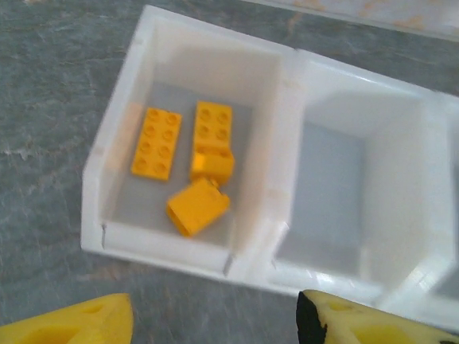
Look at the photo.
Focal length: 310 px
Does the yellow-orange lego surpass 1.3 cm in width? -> Yep.
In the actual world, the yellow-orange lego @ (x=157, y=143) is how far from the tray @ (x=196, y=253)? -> 10.5 cm.
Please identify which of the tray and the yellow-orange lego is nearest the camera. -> The tray.
